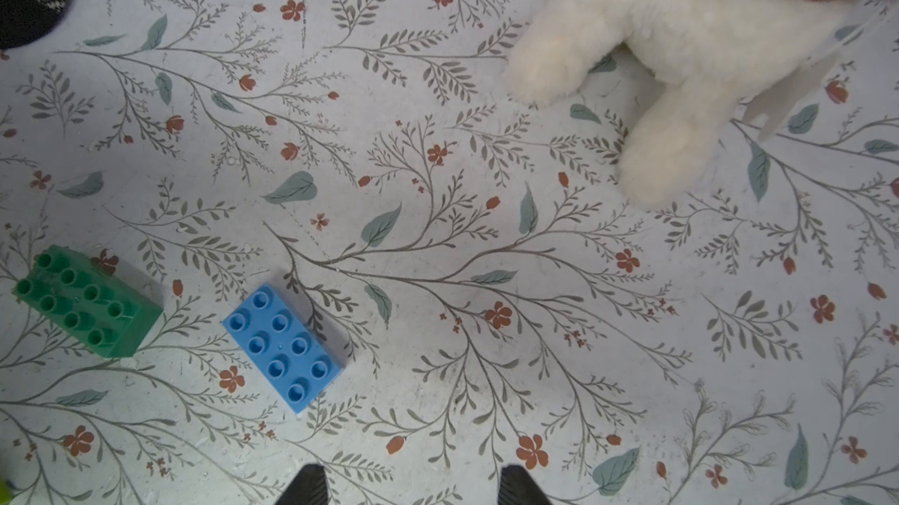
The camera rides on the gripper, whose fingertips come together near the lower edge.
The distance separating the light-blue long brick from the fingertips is one hundred twenty-five millimetres.
